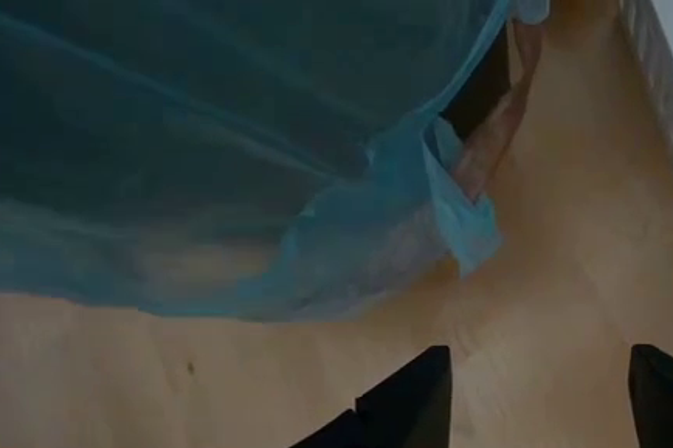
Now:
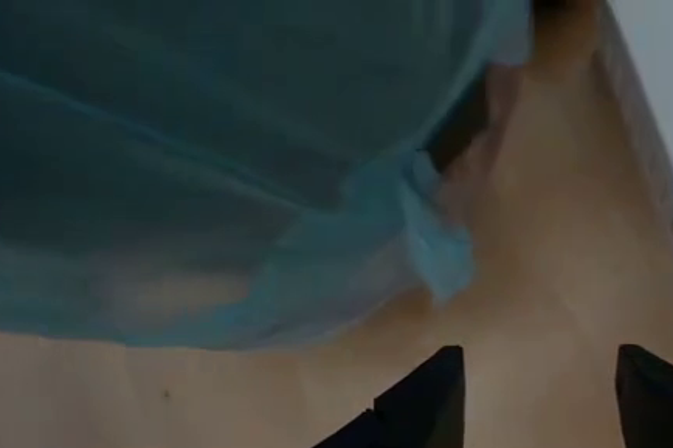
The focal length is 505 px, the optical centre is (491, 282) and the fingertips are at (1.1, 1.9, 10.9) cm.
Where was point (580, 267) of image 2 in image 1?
[603, 238]
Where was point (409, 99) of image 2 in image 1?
[430, 57]
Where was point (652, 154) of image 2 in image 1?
out of view
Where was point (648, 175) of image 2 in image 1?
out of view
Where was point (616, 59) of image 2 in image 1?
[640, 18]
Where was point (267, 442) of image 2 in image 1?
[284, 422]
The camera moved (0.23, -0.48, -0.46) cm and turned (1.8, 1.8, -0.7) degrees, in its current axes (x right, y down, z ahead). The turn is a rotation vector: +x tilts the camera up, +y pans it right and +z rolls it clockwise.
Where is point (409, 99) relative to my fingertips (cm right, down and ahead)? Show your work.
In image 1: (430, 57)
Lens distortion: small
Without the rotation = (430, 57) rotated by (-1.8, -1.8, 0.7) degrees = (417, 74)
Shift in y = 74 - 99 = -25 px
Pixels from centre = 74 - 282 = -208 px
Depth = (focal length * move down - pixels from centre * move ahead) / shift = (505 * (-0.48) - (-208) * (-0.46)) / (-25) = (-242.4 - 95.68) / (-25) = -338.08 / (-25) = 13.5 cm
Right of the camera = (x - centre x) * depth / focal length = (409 - 491) * 13.5 / 505 = -2.2 cm
Down from the camera = (y - centre y) * depth / focal length = (99 - 282) * 13.5 / 505 = -4.9 cm
Offset = (right, down, depth) - fingertips = (-2.2, -4.9, 13.5) - (1.1, 1.9, 10.9) = (-3.3, -6.8, 2.6) cm
Between the fingers? no
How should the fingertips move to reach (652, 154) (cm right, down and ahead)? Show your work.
In image 1: out of view, so can't triangulate
Depth ≈ 20.5 cm
Right of the camera = (x - centre x) * depth / focal length = (652 - 491) * 20.5 / 505 = 6.5 cm
Down from the camera = (y - centre y) * depth / focal length = (154 - 282) * 20.5 / 505 = -5.2 cm
Offset = (right, down, depth) - fingertips = (6.5, -5.2, 20.5) - (1.1, 1.9, 10.9) = (5.4, -7.1, 9.6) cm
Between the fingers? no
